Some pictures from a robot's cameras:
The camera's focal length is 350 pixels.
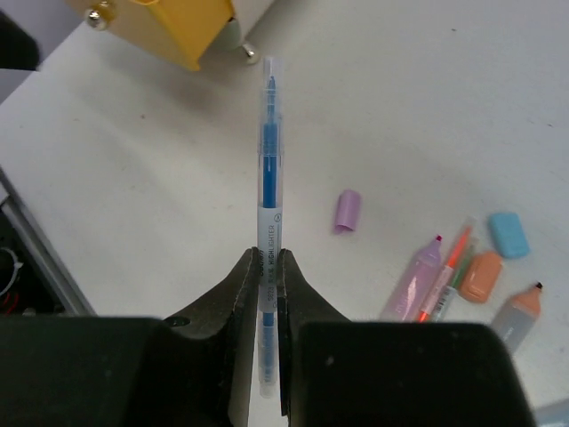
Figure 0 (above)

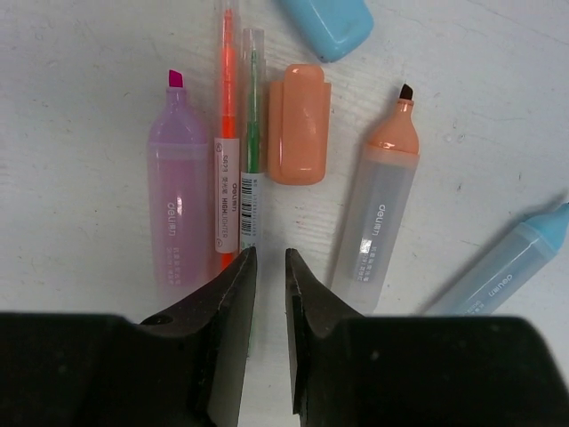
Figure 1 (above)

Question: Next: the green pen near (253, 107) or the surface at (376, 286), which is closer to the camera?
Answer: The green pen near (253, 107).

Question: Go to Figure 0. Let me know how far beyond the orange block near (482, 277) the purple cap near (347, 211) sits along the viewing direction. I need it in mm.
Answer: 46 millimeters.

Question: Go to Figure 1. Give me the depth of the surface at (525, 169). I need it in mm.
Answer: 163 millimeters.

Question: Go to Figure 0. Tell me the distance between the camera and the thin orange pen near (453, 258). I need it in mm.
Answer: 326 millimeters.

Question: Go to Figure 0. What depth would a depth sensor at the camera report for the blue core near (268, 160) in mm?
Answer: 134 millimeters.

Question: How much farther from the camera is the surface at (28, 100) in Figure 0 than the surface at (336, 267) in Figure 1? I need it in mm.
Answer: 399 millimeters.

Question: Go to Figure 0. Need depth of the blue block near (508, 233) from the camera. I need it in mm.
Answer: 309 millimeters.

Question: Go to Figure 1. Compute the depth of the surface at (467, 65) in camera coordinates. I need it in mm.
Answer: 145 millimeters.

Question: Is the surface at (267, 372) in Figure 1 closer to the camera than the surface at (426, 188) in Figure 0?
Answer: Yes.

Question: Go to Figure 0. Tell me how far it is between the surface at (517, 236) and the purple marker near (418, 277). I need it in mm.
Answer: 93 millimeters.

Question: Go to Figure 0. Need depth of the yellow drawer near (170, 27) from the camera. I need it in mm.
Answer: 302 millimeters.

